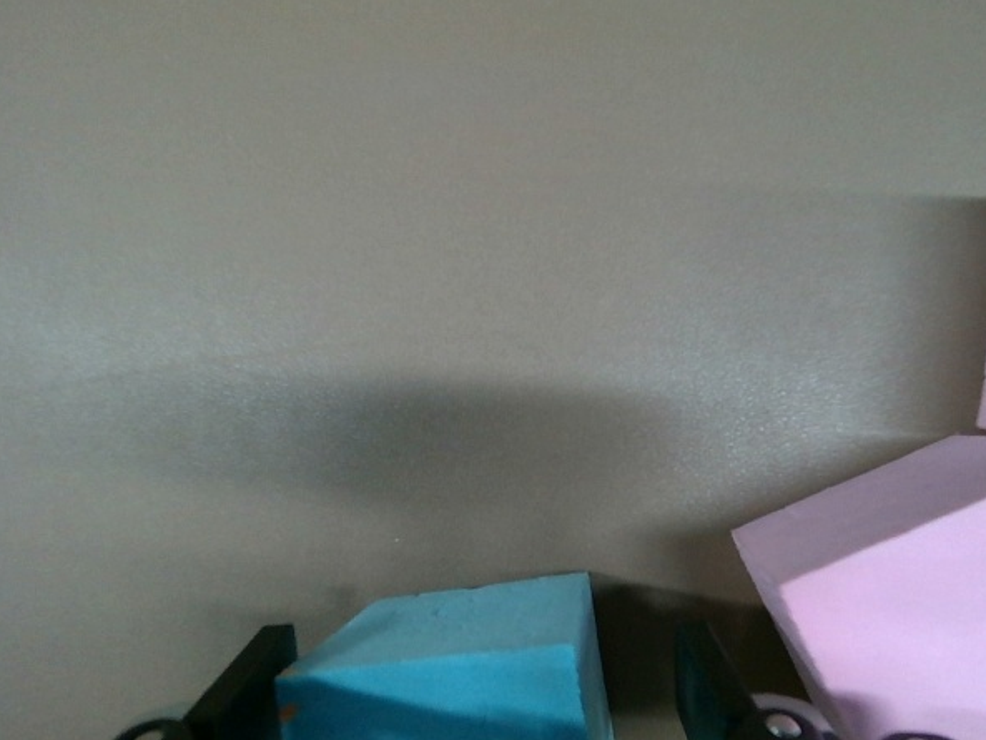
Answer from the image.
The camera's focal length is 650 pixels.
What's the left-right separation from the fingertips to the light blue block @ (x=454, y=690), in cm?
0.4 cm left

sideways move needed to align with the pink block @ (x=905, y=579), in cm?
7.4 cm right

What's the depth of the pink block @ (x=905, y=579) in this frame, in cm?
10.8 cm

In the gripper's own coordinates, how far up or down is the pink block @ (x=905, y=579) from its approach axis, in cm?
3.5 cm up

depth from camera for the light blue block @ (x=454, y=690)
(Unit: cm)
12.1 cm

